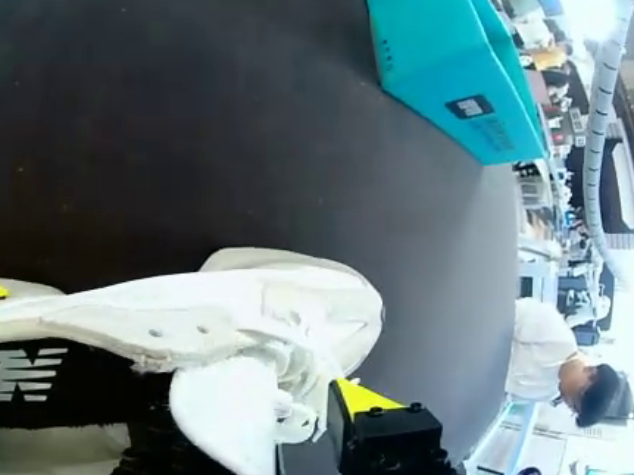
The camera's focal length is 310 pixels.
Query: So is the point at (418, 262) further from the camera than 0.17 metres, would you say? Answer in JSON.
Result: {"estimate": true}
